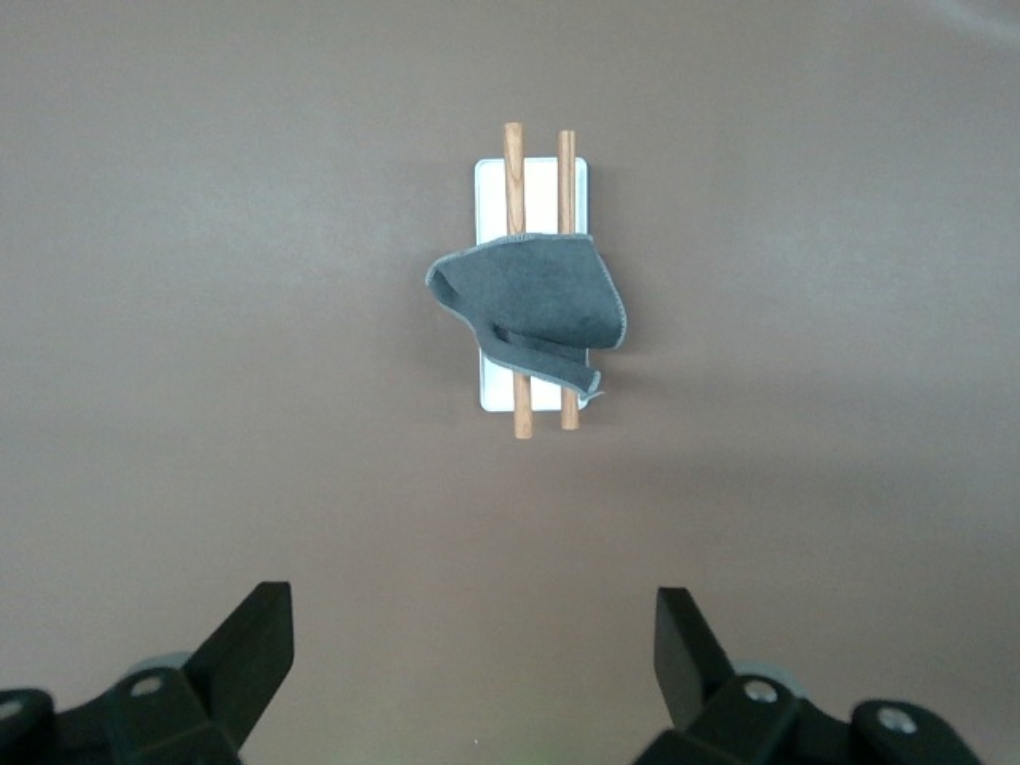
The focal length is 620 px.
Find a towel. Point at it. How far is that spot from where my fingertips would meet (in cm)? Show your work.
Where the fingertips would meet: pixel (476, 622), depth ≈ 16.4 cm
Towel: pixel (536, 295), depth ≈ 47.2 cm
Forward = object depth - fingertip depth = 47.2 - 16.4 = 30.8 cm
Right of the fingertips ≈ 2.7 cm
Down from the fingertips ≈ -13.4 cm
Distance = √(forward² + right² + down²) = √(30.8² + 2.7² + (-13.4)²) = 33.7 cm
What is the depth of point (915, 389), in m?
0.618
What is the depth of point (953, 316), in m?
0.607
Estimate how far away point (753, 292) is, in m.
0.604
